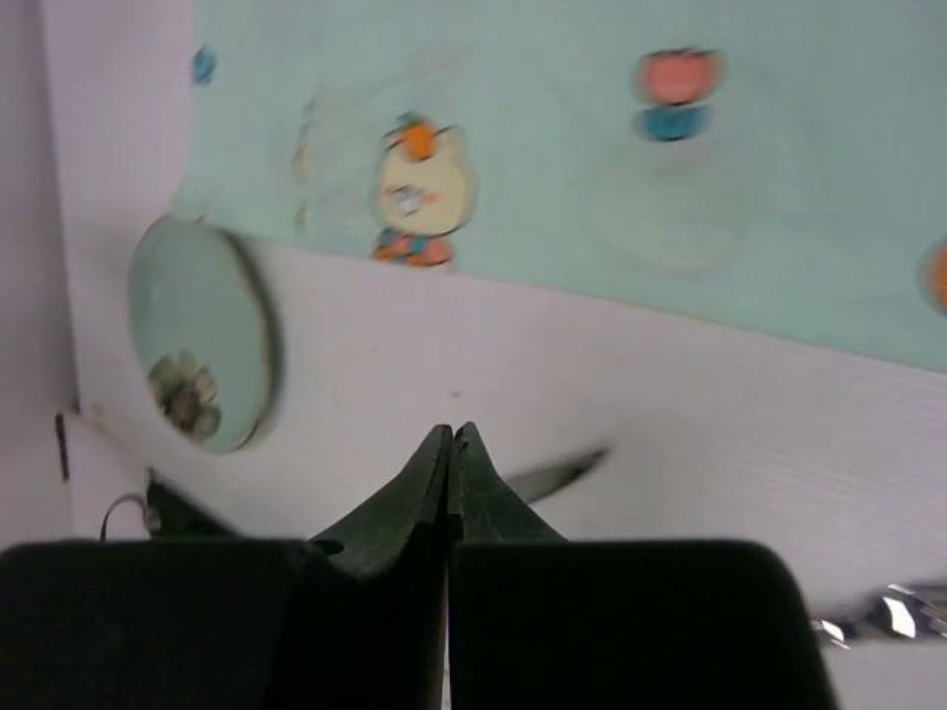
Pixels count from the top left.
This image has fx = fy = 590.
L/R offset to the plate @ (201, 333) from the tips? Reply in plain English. 22.9 centimetres to the left to line up with the plate.
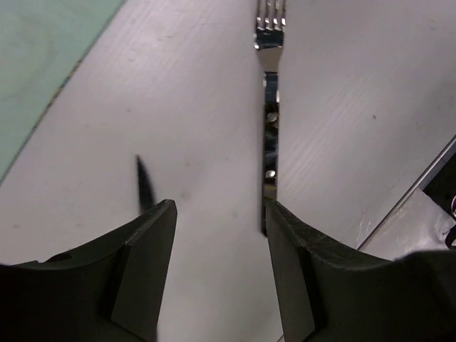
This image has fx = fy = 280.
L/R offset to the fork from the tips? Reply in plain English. 3.8 centimetres to the right to line up with the fork.
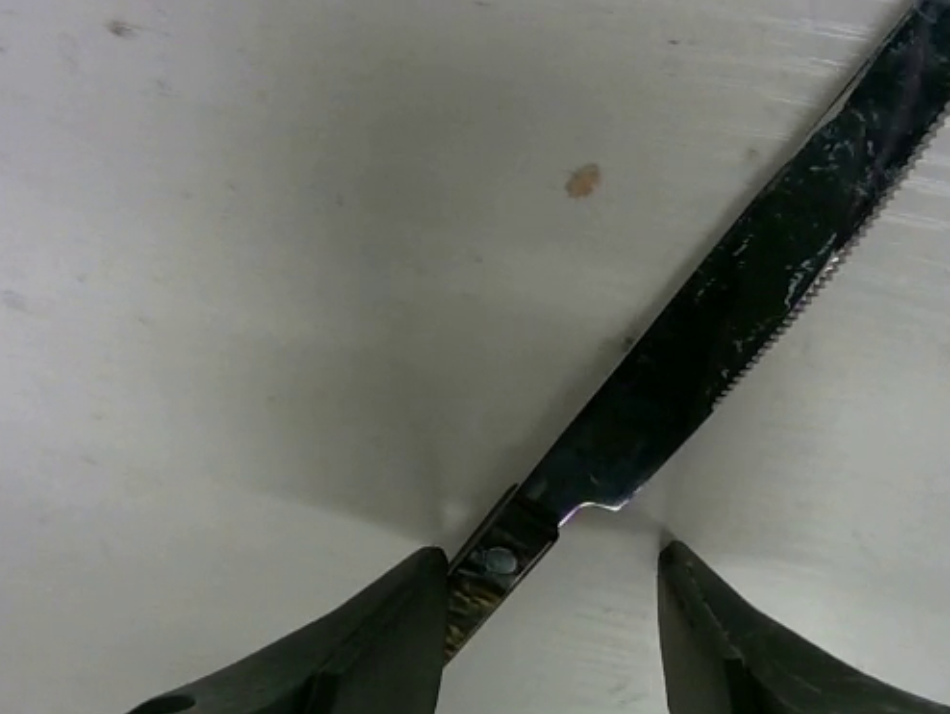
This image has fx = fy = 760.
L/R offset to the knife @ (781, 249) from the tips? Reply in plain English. 3.6 centimetres to the right to line up with the knife.
